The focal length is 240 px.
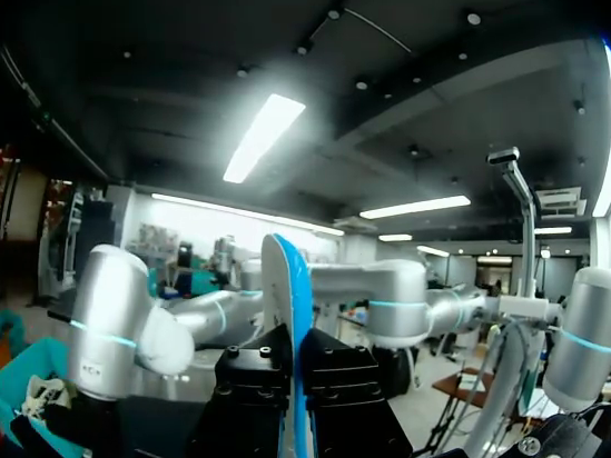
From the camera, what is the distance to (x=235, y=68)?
1871mm

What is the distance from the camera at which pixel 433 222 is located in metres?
4.851

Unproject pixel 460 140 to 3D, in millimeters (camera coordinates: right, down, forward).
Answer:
(1949, -1139, 2348)

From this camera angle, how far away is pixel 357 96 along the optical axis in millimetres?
2147

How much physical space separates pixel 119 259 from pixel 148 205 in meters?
4.985

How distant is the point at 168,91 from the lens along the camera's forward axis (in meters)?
2.089

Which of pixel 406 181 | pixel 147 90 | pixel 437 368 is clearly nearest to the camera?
pixel 147 90

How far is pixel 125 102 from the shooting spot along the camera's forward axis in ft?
6.874

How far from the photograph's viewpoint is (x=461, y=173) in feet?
9.991

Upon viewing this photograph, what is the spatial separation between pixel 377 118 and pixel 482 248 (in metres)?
4.563

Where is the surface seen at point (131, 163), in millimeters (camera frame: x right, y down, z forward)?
(-3487, -1391, 3693)

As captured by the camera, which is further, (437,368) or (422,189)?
(422,189)

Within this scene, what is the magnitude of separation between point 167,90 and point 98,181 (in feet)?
10.823

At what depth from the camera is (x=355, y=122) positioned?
7.759ft

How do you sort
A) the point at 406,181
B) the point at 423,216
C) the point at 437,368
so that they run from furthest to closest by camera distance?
1. the point at 423,216
2. the point at 406,181
3. the point at 437,368

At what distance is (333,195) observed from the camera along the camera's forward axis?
4.627m

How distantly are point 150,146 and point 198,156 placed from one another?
91.2 centimetres

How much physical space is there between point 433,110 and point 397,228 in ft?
11.175

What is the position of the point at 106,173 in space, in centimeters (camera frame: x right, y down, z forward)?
(-410.8, -123.7, 349.3)

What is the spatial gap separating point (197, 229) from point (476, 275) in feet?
21.239

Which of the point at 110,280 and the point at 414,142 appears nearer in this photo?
the point at 110,280

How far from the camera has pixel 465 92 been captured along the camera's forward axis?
1348mm

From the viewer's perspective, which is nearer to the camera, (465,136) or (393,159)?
(465,136)
